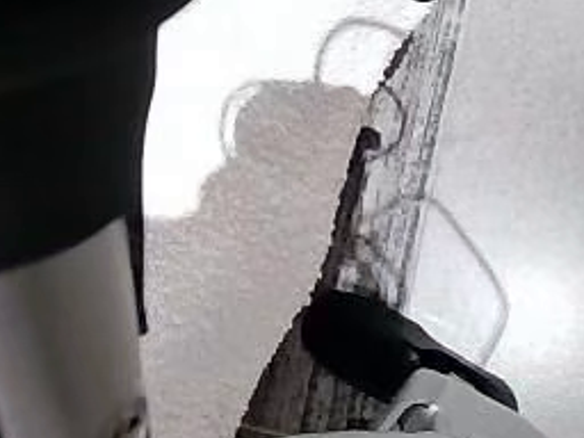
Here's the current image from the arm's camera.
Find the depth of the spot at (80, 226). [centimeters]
6.9 cm
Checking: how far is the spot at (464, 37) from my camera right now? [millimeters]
602 mm
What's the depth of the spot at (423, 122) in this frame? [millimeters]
593 mm
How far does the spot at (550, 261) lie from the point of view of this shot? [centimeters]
61.9 cm
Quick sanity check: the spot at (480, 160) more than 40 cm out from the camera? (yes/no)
Yes
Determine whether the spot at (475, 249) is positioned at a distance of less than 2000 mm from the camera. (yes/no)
Yes
